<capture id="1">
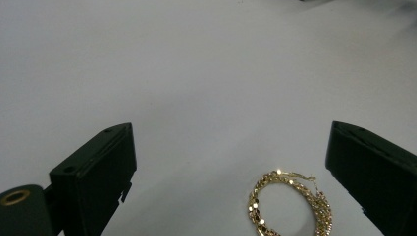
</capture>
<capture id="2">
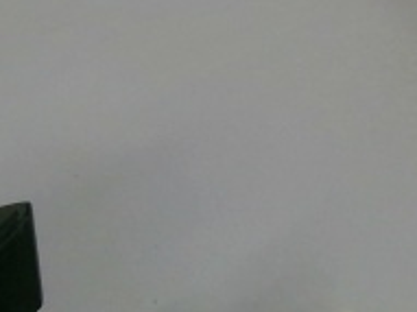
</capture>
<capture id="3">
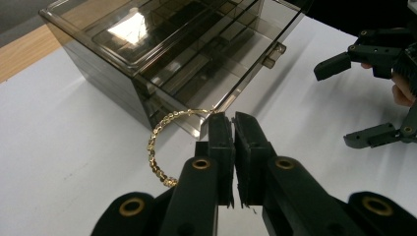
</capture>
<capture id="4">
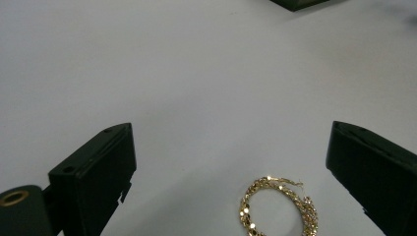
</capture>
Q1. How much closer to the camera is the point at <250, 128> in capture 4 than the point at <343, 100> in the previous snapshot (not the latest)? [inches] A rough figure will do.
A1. 5 inches

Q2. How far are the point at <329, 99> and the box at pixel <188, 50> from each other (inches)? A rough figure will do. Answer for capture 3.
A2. 8 inches

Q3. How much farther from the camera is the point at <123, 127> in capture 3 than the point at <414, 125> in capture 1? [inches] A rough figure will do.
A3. 3 inches

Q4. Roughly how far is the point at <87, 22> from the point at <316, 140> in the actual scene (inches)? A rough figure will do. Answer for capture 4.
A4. 11 inches

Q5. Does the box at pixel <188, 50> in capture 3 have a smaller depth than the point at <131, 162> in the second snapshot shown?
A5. Nope

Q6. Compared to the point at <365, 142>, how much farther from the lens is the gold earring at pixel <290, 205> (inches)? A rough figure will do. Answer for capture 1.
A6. 2 inches

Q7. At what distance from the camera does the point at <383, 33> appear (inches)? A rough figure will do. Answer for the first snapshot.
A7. 11 inches

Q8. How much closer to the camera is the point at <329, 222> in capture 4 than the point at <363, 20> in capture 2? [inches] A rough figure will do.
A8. 6 inches

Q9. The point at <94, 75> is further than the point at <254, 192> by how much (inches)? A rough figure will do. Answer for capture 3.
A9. 6 inches

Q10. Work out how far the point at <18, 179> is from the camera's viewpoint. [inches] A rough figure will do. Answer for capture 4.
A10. 5 inches

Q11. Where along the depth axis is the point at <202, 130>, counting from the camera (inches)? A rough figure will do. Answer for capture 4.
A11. 7 inches

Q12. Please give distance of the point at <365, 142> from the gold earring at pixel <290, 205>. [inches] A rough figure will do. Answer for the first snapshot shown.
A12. 3 inches

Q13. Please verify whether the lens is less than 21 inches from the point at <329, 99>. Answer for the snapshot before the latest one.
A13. Yep

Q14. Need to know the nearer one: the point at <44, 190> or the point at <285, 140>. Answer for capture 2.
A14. The point at <44, 190>

